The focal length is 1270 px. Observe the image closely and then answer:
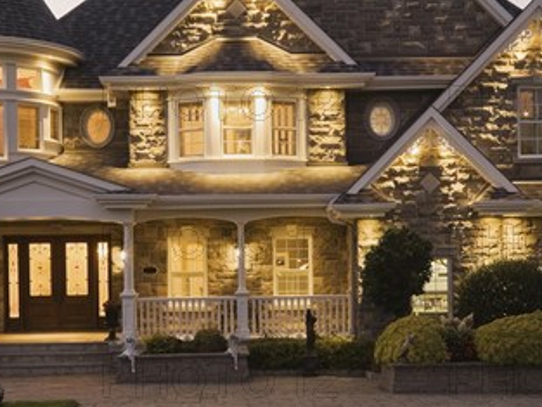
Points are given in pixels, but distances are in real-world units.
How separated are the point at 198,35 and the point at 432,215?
721cm

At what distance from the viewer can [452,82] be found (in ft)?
94.3

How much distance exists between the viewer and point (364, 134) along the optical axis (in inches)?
1179

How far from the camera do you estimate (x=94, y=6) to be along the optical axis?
32.8 meters

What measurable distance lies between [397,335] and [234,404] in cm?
359

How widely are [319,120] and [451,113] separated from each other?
322 cm

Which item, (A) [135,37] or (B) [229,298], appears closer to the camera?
(B) [229,298]

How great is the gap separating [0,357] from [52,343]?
1086 mm

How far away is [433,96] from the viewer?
2981 cm

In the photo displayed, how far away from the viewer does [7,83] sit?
1132 inches

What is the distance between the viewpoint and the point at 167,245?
28784 millimetres

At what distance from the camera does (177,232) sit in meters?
28.8

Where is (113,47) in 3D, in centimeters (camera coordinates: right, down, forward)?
(-388, -383, 3112)

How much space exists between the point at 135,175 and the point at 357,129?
5.38 m

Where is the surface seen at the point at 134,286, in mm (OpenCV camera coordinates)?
(-3019, 1831, 28118)

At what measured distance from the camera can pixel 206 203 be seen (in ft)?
86.9

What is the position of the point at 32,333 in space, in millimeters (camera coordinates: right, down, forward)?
(-5547, 3010, 29623)

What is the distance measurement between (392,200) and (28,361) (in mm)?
8097

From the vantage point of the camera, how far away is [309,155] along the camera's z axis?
95.6ft

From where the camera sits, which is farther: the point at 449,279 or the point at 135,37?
the point at 135,37
